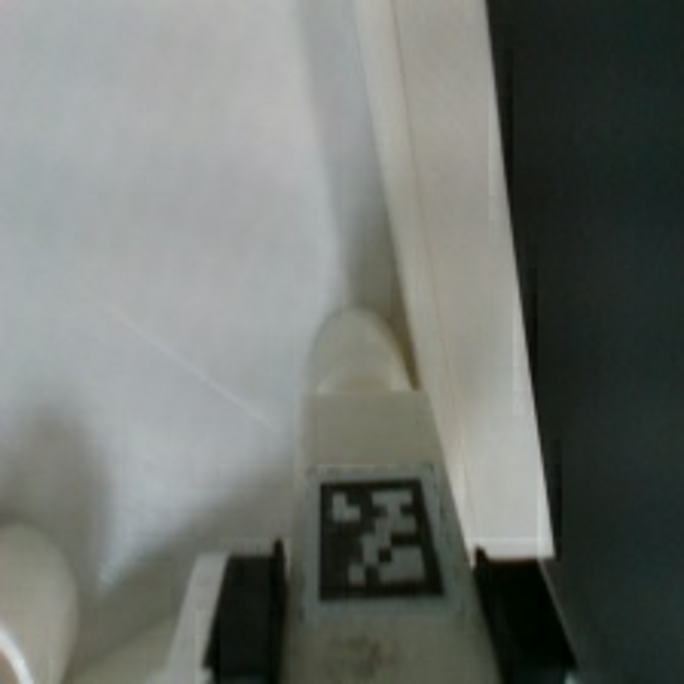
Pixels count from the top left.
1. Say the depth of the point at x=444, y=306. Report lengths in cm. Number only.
12
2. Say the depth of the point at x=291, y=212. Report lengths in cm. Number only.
14
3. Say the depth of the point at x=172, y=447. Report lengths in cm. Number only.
15
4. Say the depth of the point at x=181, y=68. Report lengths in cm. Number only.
14
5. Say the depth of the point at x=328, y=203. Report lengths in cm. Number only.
14
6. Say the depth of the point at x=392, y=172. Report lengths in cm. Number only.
12
